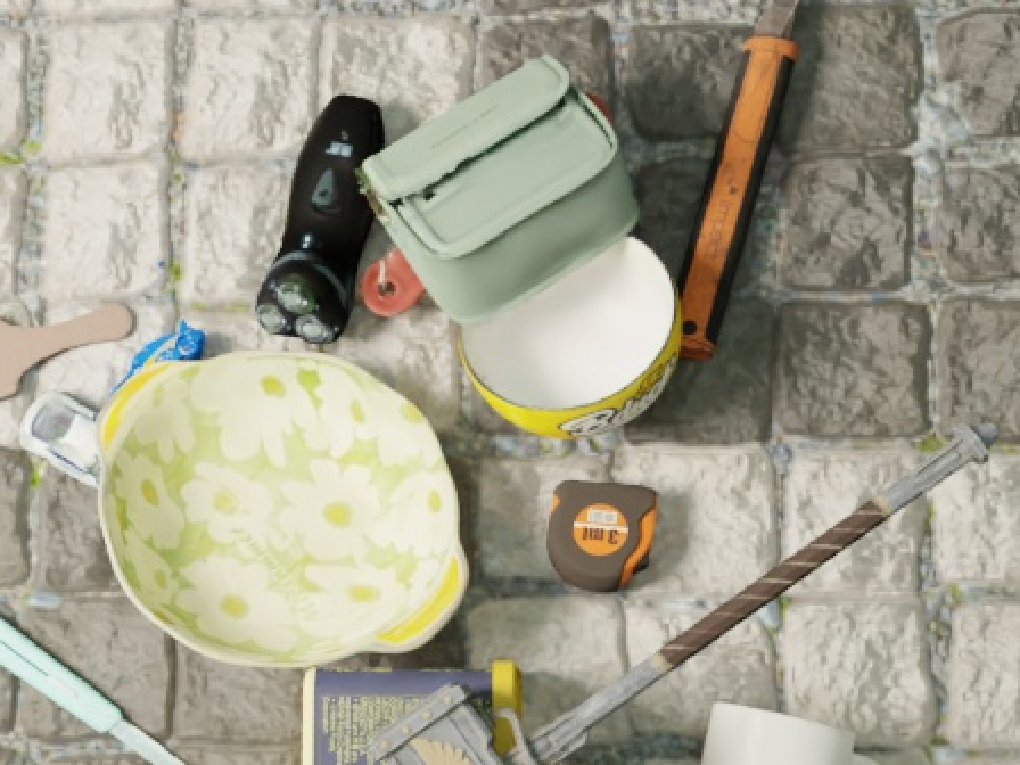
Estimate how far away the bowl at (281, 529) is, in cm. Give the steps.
Edge pixels: (97, 508), (461, 511)
True span parallel to the image plane ≈ 19.5 cm
Span in pixels = sqrt((461 - 97)^2 + (511 - 508)^2) = 364 px
Focal length ≈ 2090 px
Depth = focal length * true span / span in pixels = 2090 * 19.5 / 364 = 112.0 cm
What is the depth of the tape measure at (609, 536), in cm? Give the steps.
Edge pixels: (546, 535), (655, 535)
True span parallel to the image plane ≈ 5.9 cm
Span in pixels = 655 - 546 = 109 px
Depth = focal length * true span / span in pixels = 2090 * 5.9 / 109 = 113.1 cm
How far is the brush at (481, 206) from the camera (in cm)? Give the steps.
Edge pixels: (400, 256), (613, 127)
True span parallel to the image plane ≈ 13.8 cm
Span in pixels = sqrt((613 - 400)^2 + (256 - 127)^2) = 249 px
Depth = focal length * true span / span in pixels = 2090 * 13.8 / 249 = 115.8 cm
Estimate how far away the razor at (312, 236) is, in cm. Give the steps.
Edge pixels: (362, 97), (295, 337)
True span parallel to the image plane ≈ 13.7 cm
Span in pixels = sqrt((362 - 295)^2 + (337 - 97)^2) = 249 px
Depth = focal length * true span / span in pixels = 2090 * 13.7 / 249 = 115.0 cm
